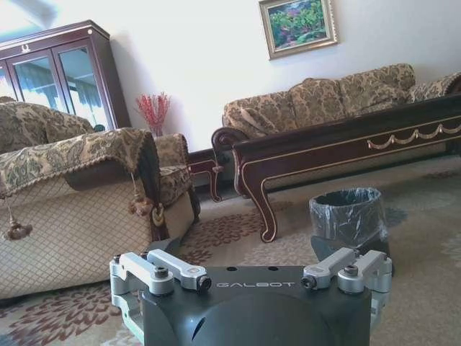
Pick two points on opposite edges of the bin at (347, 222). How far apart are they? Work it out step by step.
Physical span ≈ 21.8 cm
Opposite edges: (312, 226), (386, 219)
Span in the image = √((386 − 312)² + (226 − 219)²) = 74 px
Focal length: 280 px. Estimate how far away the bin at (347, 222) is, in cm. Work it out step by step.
Depth = focal length × physical span ÷ span in the image = 280 × 21.8 ÷ 74 = 82.5 cm
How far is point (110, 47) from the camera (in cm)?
330.3
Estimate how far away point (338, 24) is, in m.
3.190
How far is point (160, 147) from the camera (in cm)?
196.6
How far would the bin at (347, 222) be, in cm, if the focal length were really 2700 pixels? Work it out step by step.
Depth = focal length × physical span ÷ span in the image = 2700 × 21.8 ÷ 74 = 795.4 cm
